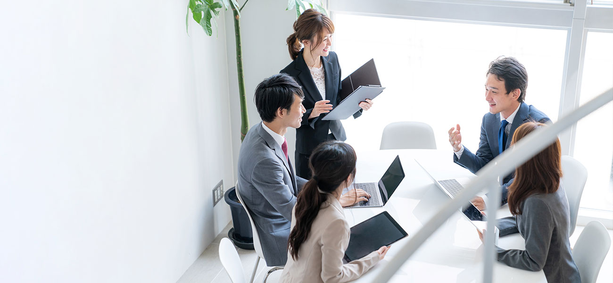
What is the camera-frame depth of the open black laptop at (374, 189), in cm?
239.3
